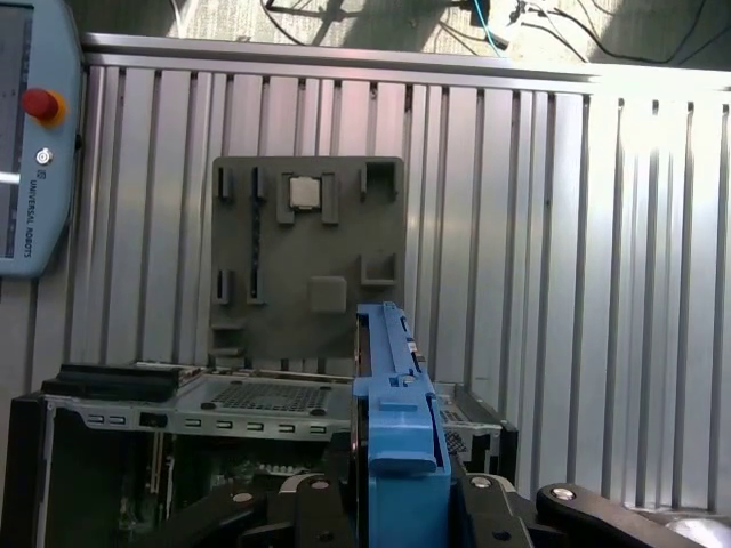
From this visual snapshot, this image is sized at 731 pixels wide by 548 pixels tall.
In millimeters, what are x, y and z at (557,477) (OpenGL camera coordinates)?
(215, -219, -496)

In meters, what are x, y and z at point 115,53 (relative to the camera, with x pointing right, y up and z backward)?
(-0.278, 0.255, -0.506)

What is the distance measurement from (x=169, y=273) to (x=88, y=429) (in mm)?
179

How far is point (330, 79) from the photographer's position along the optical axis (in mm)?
505

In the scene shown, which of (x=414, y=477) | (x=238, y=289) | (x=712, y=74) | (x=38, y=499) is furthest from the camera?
(x=712, y=74)

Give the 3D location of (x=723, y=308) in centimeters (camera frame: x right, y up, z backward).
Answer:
(40.6, -3.3, -50.4)

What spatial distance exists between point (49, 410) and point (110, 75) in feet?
1.215

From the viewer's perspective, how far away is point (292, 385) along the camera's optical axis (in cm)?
42.2

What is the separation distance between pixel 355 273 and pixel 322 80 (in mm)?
220

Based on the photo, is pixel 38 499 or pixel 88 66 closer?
pixel 38 499

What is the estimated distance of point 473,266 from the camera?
19.81 inches

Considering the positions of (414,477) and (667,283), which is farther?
(667,283)

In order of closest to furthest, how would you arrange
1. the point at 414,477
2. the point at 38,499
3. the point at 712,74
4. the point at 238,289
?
the point at 414,477, the point at 38,499, the point at 238,289, the point at 712,74

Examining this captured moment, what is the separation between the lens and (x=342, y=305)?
0.350m

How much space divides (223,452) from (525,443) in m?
0.326

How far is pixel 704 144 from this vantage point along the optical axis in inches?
20.05

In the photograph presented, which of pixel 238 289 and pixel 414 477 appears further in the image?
pixel 238 289

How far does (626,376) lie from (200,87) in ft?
1.879

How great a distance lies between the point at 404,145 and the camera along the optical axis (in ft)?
1.663

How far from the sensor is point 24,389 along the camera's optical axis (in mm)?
488

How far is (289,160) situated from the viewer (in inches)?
19.27

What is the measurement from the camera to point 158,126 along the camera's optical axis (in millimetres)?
503

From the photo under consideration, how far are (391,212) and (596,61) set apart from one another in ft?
4.169
